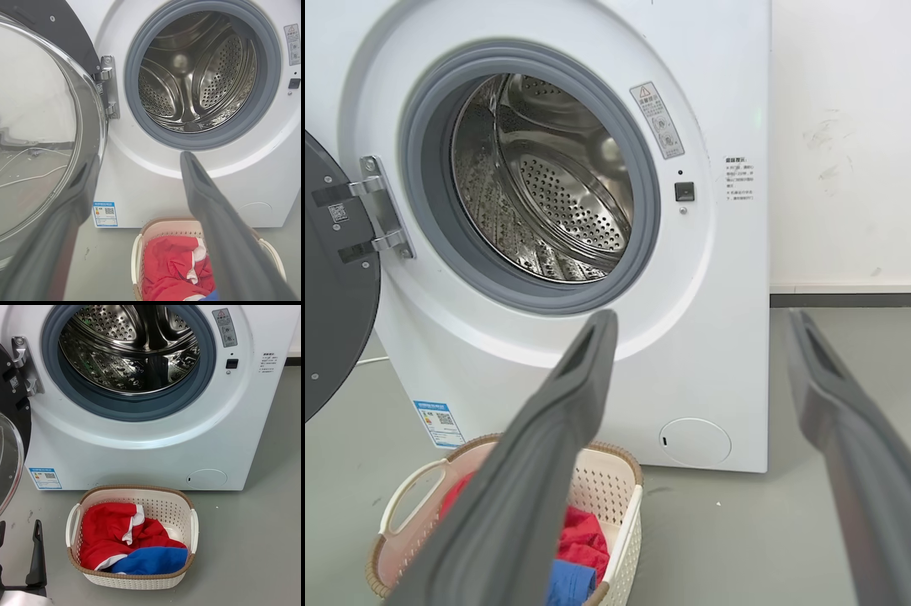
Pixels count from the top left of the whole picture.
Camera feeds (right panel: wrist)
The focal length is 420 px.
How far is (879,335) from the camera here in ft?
2.977

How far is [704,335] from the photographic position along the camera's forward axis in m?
0.535

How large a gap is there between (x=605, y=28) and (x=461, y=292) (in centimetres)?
40.9

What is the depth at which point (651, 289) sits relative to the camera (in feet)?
1.799

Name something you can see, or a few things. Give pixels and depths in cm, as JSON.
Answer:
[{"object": "door", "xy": [329, 304], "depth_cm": 58.5}]

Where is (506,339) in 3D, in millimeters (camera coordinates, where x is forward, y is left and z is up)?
(671, 150, -55)

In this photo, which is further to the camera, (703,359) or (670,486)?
(670,486)

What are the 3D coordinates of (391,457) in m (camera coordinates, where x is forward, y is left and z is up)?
(0.901, 0.417, -0.302)

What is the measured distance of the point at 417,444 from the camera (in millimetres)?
918

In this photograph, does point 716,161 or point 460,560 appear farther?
point 716,161

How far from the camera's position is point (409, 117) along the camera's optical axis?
54.8cm

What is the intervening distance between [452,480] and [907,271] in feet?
3.545

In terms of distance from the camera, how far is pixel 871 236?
0.937m

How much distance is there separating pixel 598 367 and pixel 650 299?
0.465 metres

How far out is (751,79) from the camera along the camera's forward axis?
378 millimetres

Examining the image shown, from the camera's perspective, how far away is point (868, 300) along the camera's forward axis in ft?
3.310

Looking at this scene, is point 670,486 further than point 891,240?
No

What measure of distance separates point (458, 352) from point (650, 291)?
12.84 inches
